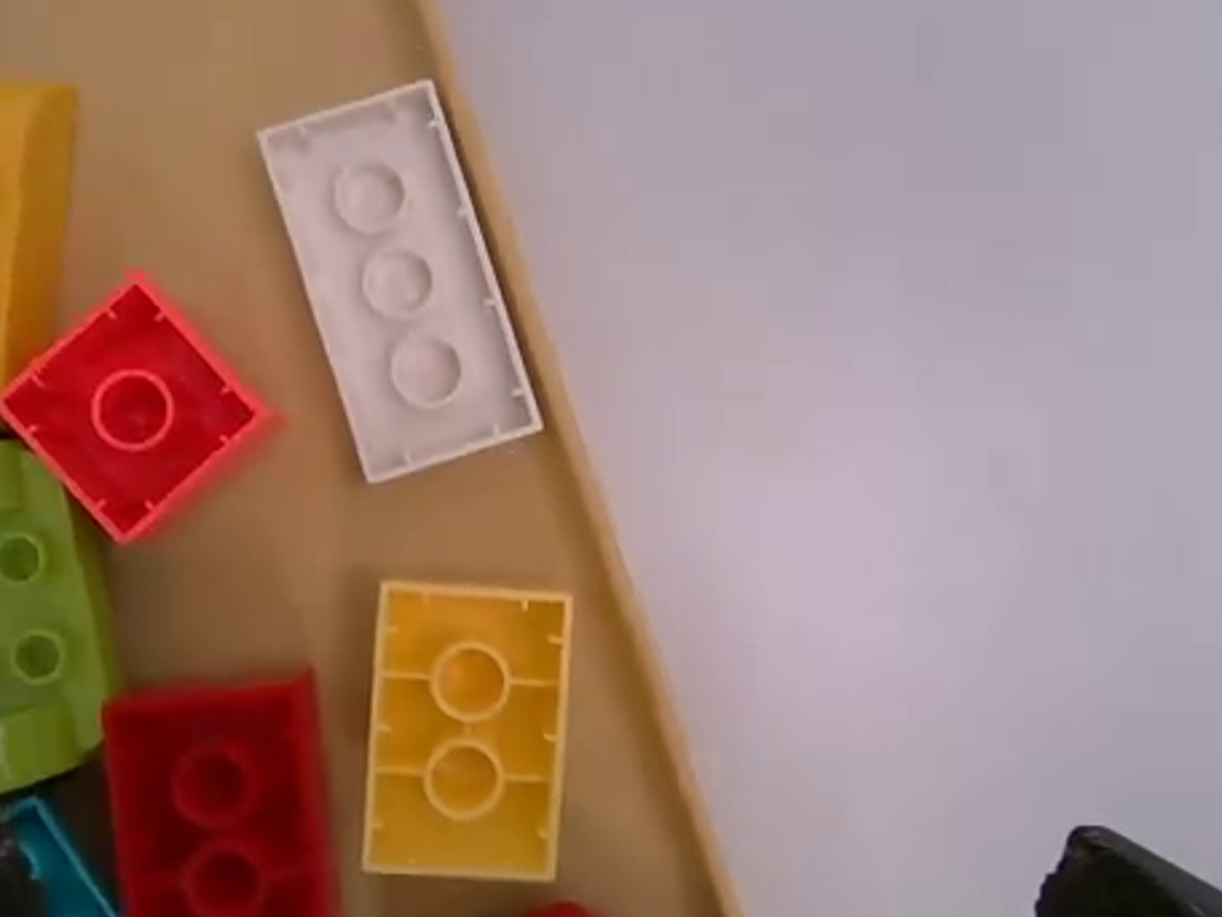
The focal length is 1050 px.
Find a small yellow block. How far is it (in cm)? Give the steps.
Pixel: (470, 730)
Edge pixels: (458, 875), (477, 589)
Size in pixels = sqrt((477 - 458)**2 + (875 - 589)**2) = 287 px
Actual size ~ 4.7 cm
Depth = focal length * actual size / size in pixels = 1050 * 4.7 / 287 = 17.2 cm
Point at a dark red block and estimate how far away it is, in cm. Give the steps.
Pixel: (229, 875)
Edge pixels: (120, 893), (334, 870)
Size in pixels = sqrt((334 - 120)**2 + (893 - 870)**2) = 215 px
Actual size ~ 3.4 cm
Depth = focal length * actual size / size in pixels = 1050 * 3.4 / 215 = 16.6 cm
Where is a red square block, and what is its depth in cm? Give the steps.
Pixel: (138, 411)
Edge pixels: (66, 338), (199, 485)
Size in pixels = sqrt((199 - 66)**2 + (485 - 338)**2) = 198 px
Actual size ~ 3.3 cm
Depth = focal length * actual size / size in pixels = 1050 * 3.3 / 198 = 17.5 cm
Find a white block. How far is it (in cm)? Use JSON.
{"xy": [397, 282], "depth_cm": 18.4}
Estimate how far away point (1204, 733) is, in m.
0.204
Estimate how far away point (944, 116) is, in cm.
20.0
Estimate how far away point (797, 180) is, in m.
0.199
